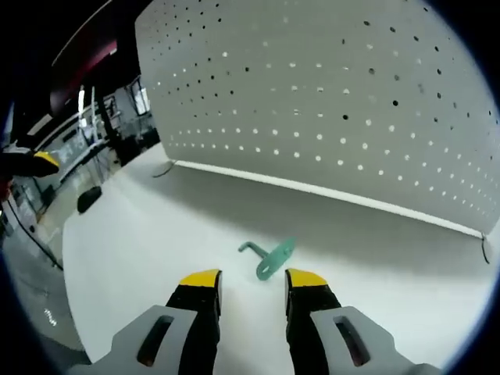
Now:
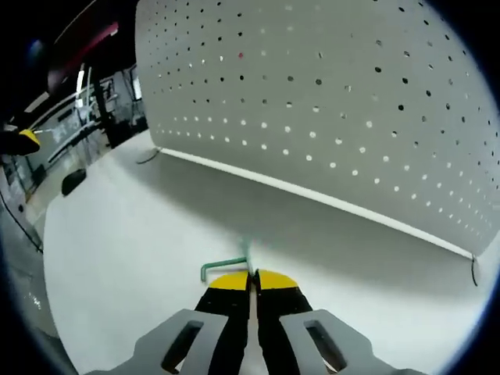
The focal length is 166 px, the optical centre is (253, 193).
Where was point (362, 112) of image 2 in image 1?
[361, 112]
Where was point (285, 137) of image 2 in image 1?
[294, 141]
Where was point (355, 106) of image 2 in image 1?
[354, 107]
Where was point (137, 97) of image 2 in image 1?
[141, 112]
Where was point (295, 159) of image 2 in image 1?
[305, 161]
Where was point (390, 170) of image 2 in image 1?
[392, 162]
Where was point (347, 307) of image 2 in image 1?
[365, 289]
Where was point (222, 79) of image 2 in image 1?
[231, 92]
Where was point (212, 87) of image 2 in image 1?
[221, 100]
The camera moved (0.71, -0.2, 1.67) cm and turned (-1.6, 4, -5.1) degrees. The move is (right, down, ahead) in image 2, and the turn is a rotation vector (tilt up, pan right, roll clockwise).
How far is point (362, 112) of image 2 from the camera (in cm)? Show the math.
Same point in image 1: (361, 112)
Lens distortion: too large to triangulate
Depth ~ 10.6 cm
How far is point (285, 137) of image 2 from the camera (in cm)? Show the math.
Same point in image 1: (294, 141)
Lens distortion: small
With the camera's turn undone = (294, 141) rotated by (1.6, -4, 5.1) degrees = (287, 140)
Parallax in y = 140 - 137 = 3 px, too small to triangulate
Depth ~ 16.1 cm
